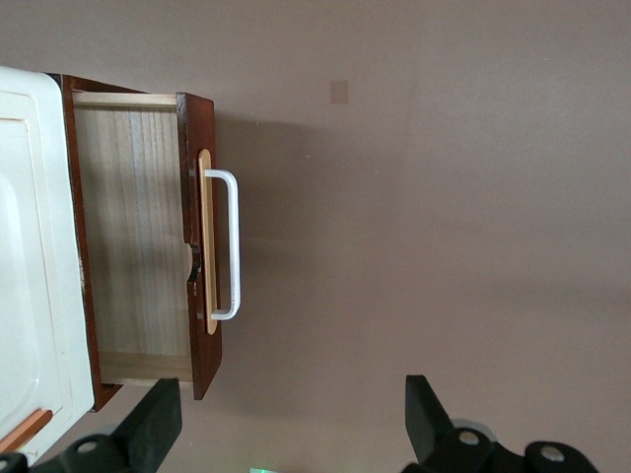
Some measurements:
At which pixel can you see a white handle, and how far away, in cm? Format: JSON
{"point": [235, 246], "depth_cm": 41.5}
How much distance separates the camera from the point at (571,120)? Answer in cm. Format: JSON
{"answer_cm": 48.4}
